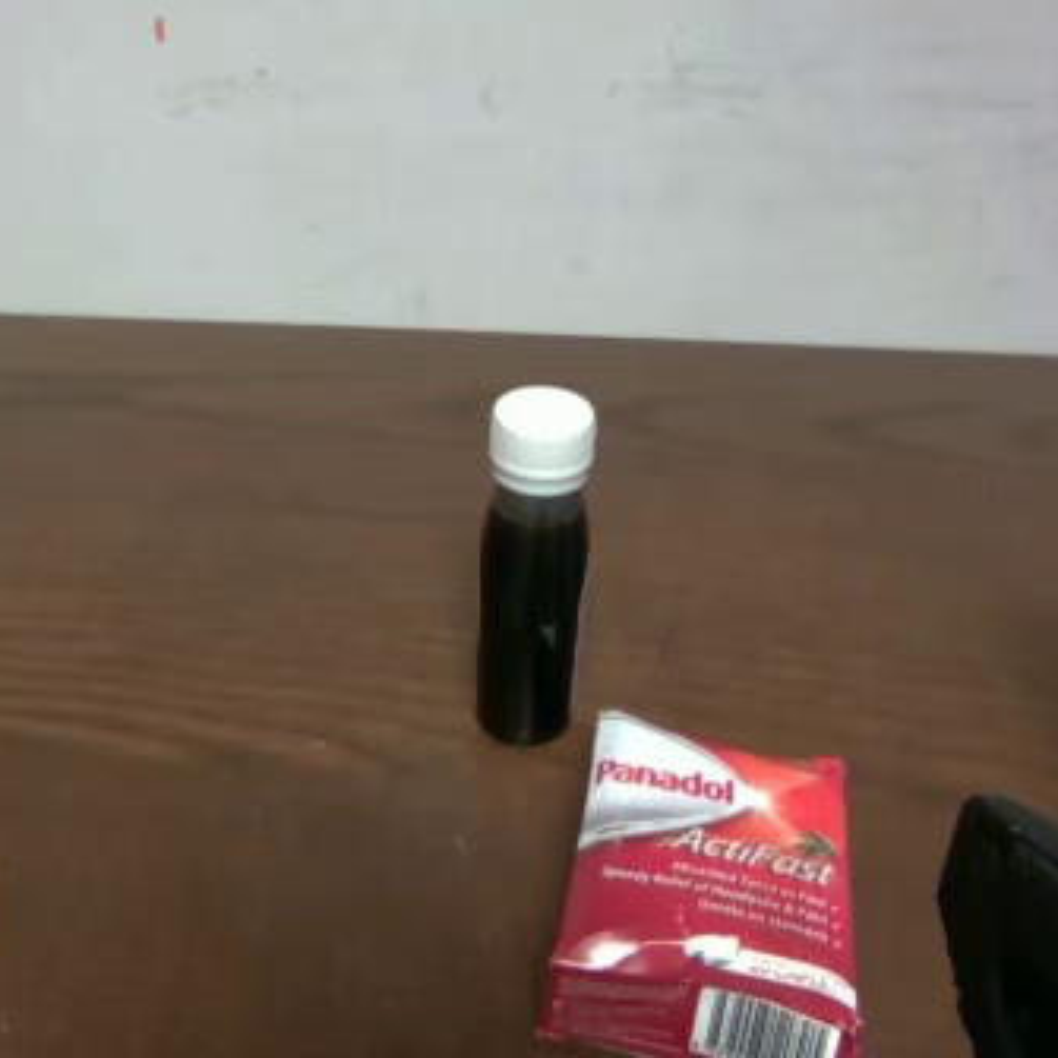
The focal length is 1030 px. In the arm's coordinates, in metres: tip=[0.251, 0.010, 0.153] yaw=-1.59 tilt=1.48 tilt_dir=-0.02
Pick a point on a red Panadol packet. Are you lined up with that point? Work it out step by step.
Red Panadol packet: at (702, 958)
Spot straight below the gripper: below the image
Error right in the image ~ 0.065 m
Error up in the image ~ 0.080 m
Image right, in the arm's axes = (cos(yaw), sin(yaw)) = (cos(-1.59), sin(-1.59)) = (-0.019, -1.000)
Image up, in the arm's axes = (-sin(yaw), cos(yaw)) = (1.000, -0.019)
Move = error right * image right + error up * image up = 0.065 * (-0.019, -1.000) + 0.080 * (1.000, -0.019) = (0.079, -0.067) m
Goal = tip + move = (0.251, 0.010) + (0.079, -0.067) = (0.330, -0.057) m
Length of the move = sqrt(0.079**2 + (-0.067)**2) = 0.104 m
Lined up (within 0.02 m)? 0.104 >= 0.02, so no
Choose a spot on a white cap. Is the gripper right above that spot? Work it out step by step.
White cap: at (541, 421)
Spot straight below the gripper: below the image
Error right in the image ~ 0.031 m
Error up in the image ~ 0.192 m
Image right, in the arm's axes = (cos(yaw), sin(yaw)) = (cos(-1.59), sin(-1.59)) = (-0.019, -1.000)
Image up, in the arm's axes = (-sin(yaw), cos(yaw)) = (1.000, -0.019)
Move = error right * image right + error up * image up = 0.031 * (-0.019, -1.000) + 0.192 * (1.000, -0.019) = (0.191, -0.035) m
Goal = tip + move = (0.251, 0.010) + (0.191, -0.035) = (0.442, -0.025) m
Length of the move = sqrt(0.191**2 + (-0.035)**2) = 0.194 m
Lined up (within 0.02 m)? 0.194 >= 0.02, so no
